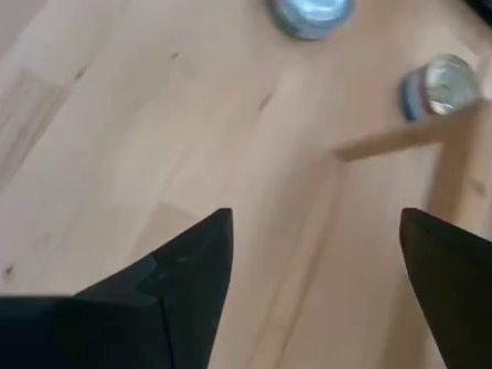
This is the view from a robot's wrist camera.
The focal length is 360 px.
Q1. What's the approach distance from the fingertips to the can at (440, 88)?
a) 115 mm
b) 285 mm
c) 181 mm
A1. b

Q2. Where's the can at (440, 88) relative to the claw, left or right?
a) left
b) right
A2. b

